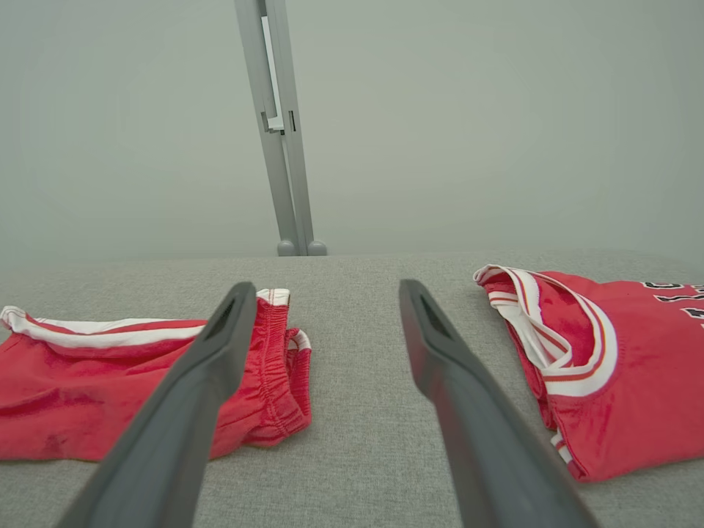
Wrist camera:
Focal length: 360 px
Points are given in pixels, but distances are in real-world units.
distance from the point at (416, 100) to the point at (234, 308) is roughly 60.4 cm
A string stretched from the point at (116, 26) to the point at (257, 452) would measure 72.2 cm.
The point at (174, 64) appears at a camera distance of 60.1 cm.
